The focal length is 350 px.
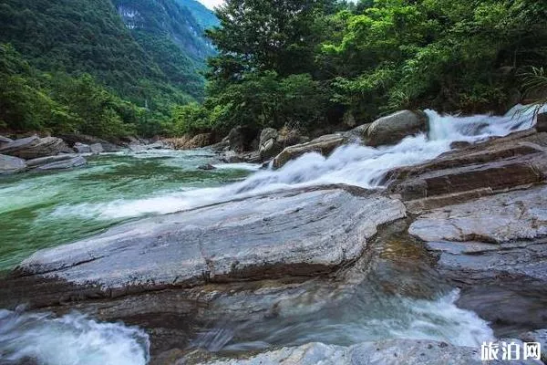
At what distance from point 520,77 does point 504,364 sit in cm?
1131

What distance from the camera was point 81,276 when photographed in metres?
3.93

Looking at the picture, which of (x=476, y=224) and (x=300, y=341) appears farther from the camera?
(x=476, y=224)

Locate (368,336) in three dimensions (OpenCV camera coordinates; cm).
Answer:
(85, 137, 313)

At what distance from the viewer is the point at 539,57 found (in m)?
10.6

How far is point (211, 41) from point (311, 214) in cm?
2180

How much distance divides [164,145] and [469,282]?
124 ft

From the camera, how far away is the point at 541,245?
3.98m

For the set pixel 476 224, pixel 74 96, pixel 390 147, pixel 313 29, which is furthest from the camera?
pixel 74 96

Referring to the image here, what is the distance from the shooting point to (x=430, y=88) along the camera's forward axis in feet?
42.4

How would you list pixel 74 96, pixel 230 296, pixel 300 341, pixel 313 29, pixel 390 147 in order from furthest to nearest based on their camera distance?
pixel 74 96, pixel 313 29, pixel 390 147, pixel 230 296, pixel 300 341

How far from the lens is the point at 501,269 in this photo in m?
3.76

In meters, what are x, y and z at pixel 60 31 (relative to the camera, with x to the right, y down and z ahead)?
(-42.92, -30.42, 70.75)

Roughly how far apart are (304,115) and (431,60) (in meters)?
7.54

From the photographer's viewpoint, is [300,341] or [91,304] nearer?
[300,341]

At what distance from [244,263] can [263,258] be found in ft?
0.74

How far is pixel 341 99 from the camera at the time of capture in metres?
16.5

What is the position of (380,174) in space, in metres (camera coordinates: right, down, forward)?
(2.46, -0.18, 8.07)

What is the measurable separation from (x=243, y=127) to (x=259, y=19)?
22.5 ft

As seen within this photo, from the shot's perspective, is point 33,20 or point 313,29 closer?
point 313,29

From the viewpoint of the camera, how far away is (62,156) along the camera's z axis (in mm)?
17891

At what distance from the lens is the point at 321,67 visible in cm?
1994

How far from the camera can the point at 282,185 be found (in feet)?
32.1
